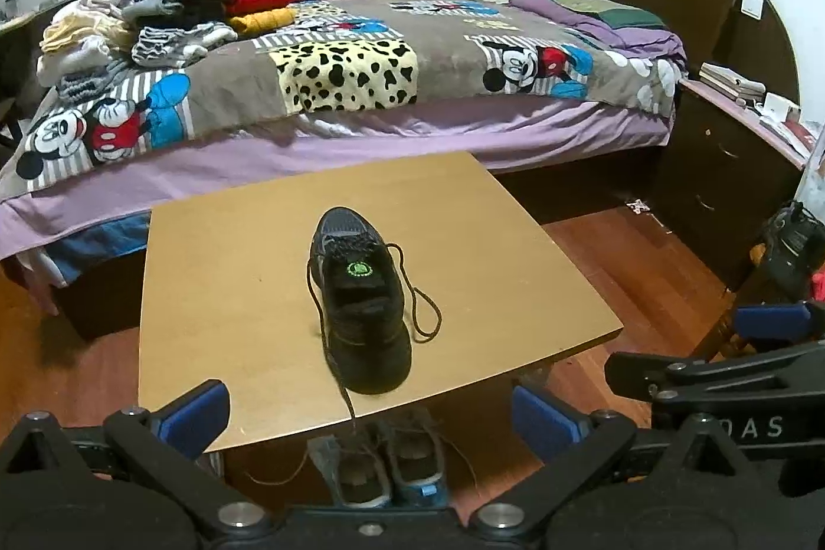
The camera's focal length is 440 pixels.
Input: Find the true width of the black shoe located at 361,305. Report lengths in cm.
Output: Around 8.9 centimeters across.
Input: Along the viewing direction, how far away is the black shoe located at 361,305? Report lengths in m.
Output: It's 0.435 meters away.
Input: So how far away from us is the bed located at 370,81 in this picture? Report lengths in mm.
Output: 812 millimeters, roughly.
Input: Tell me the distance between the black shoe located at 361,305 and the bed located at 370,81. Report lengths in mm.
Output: Around 567 millimeters.
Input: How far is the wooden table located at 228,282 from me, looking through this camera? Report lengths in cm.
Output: The depth is 59.4 centimeters.
